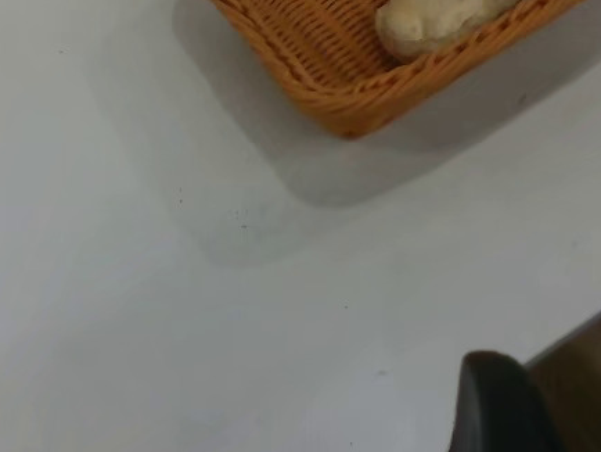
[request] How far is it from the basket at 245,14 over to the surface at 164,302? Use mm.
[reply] 161
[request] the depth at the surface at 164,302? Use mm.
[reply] 465
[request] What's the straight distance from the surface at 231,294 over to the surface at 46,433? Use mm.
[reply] 120
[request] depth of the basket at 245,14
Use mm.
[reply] 432
